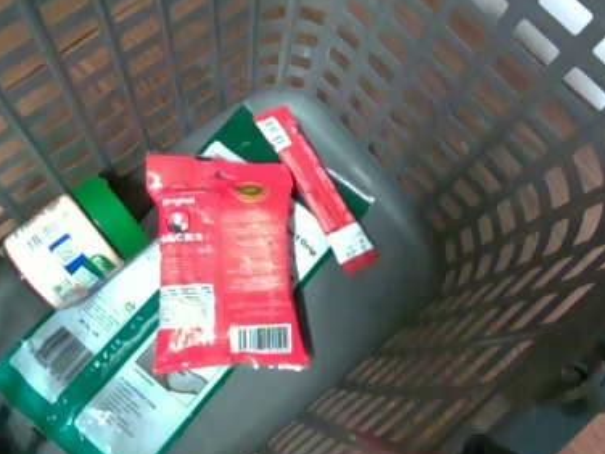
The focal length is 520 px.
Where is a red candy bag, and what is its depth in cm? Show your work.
Pixel: (229, 324)
Endpoints: (223, 162), (230, 365)
Apparent size = sqrt((230 - 223)**2 + (365 - 162)**2) = 203 px
Real size ~ 15.8 cm
Depth = focal length * real size / apparent size = 520 * 15.8 / 203 = 40.5 cm
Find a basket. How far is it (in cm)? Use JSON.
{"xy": [514, 108], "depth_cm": 29.5}
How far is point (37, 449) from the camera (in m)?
0.378
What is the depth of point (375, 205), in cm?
43.3
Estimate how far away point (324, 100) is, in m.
0.433
